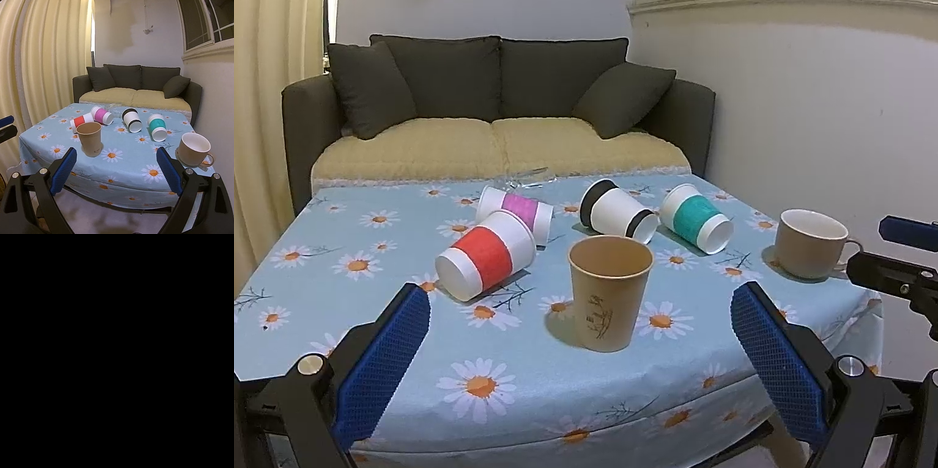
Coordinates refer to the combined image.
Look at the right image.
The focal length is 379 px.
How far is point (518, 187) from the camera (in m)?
0.541
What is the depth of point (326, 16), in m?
1.379
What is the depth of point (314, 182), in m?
0.843
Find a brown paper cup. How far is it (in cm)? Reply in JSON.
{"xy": [609, 302], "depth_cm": 28.6}
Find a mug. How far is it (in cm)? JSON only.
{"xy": [809, 243], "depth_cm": 40.5}
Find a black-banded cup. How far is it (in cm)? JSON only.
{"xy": [618, 209], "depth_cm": 50.0}
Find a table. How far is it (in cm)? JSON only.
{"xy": [293, 262], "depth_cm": 36.7}
